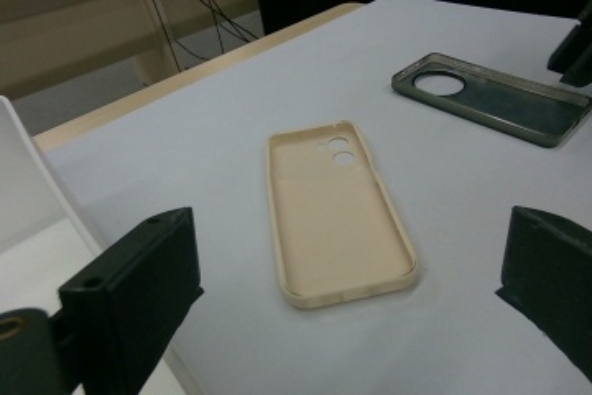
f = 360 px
check: width of the beige case at (344, 252) < 41 millimetres? Yes or no? -> No.
Estimate how far from the lens the beige case at (344, 252) is. A rough figure will do. -> 226 millimetres.
